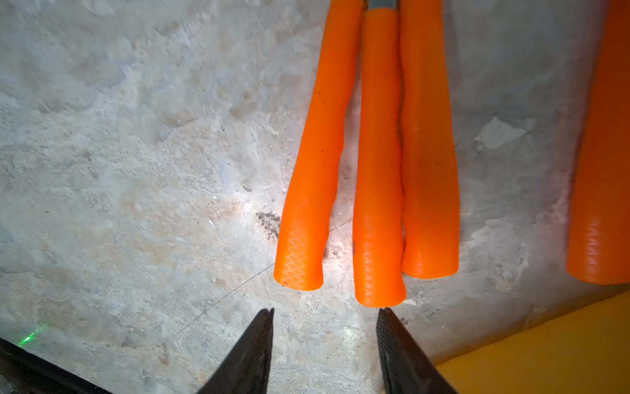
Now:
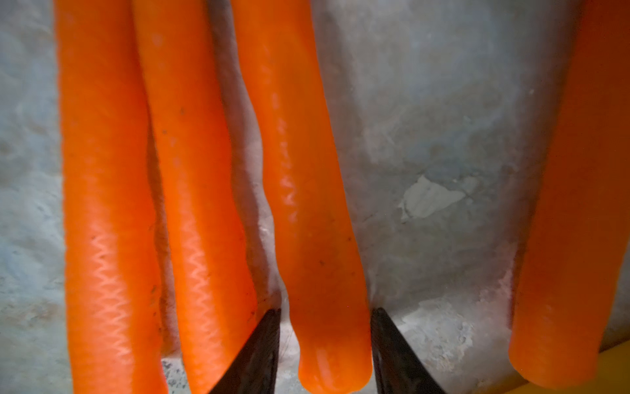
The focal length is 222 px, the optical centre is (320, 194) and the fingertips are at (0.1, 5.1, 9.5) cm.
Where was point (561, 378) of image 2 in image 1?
[607, 275]
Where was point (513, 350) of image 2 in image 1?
[568, 259]
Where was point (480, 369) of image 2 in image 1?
[535, 293]
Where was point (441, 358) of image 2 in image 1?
[501, 277]
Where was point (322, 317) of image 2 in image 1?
[432, 205]
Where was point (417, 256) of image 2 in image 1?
[486, 180]
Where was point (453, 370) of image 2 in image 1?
[510, 291]
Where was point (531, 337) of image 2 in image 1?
[583, 242]
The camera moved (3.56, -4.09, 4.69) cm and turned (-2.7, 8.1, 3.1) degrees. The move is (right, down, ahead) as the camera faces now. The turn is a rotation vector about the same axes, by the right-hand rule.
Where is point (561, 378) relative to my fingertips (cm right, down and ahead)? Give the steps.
Match in image 1: (607, 275)
Lens distortion: small
Without the rotation = (607, 275) rotated by (2.7, -8.1, -3.1) degrees = (536, 240)
Parallax in y = 240 − 378 = -138 px
Pixels from centre = 240 − 194 = 46 px
Depth = (focal length × move down − pixels from centre × move ahead) / parallax = (222 × (-4.09) − 46 × 4.69) / (-138) = (-907.98 − 215.74) / (-138) = -1123.72 / (-138) = 8.1 cm
Right of the camera ≈ 8.9 cm
Down from the camera ≈ 6.3 cm
Offset = (right, down, depth) − fingertips = (8.9, 6.3, 8.1) − (0.1, 5.1, 9.5) = (8.8, 1.2, -1.4) cm
Would the fingertips close on that exact spot? no
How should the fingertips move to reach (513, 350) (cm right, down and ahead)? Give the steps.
Match in image 1: (568, 259)
Lens distortion: small
Without the rotation = (568, 259) rotated by (2.7, -8.1, -3.1) degrees = (507, 229)
Parallax in y = 229 − 350 = -121 px
Pixels from centre = 229 − 194 = 35 px
Depth = (focal length × move down − pixels from centre × move ahead) / parallax = (222 × (-4.09) − 35 × 4.69) / (-121) = (-907.98 − 164.15) / (-121) = -1072.13 / (-121) = 8.9 cm
Right of the camera ≈ 7.8 cm
Down from the camera ≈ 5.8 cm
Offset = (right, down, depth) − fingertips = (7.8, 5.8, 8.9) − (0.1, 5.1, 9.5) = (7.7, 0.7, -0.6) cm
Would the fingertips close on that exact spot? no
